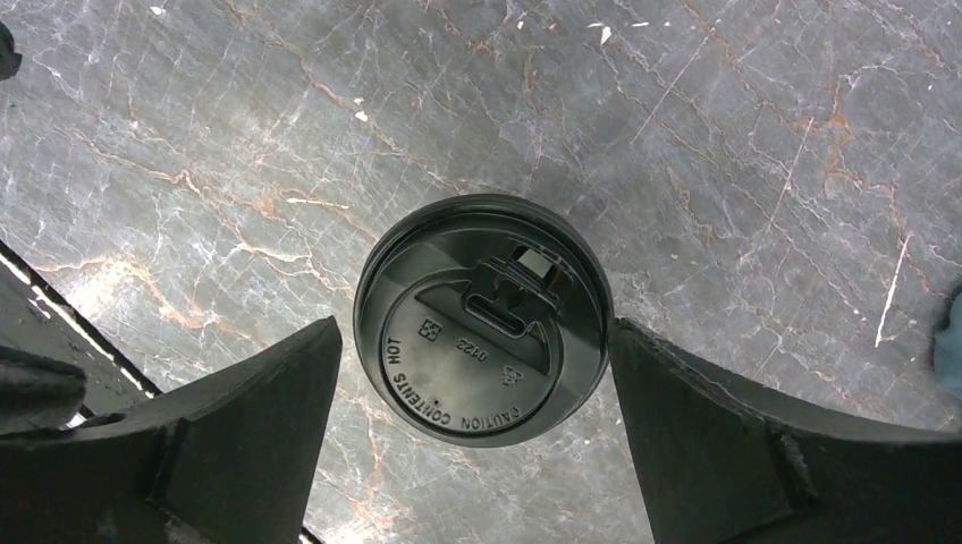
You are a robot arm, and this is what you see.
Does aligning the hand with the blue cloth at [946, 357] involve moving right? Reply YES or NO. YES
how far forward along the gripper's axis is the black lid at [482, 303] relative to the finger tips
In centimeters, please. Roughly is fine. 1
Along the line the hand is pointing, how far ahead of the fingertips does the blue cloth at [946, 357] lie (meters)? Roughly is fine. 0.05
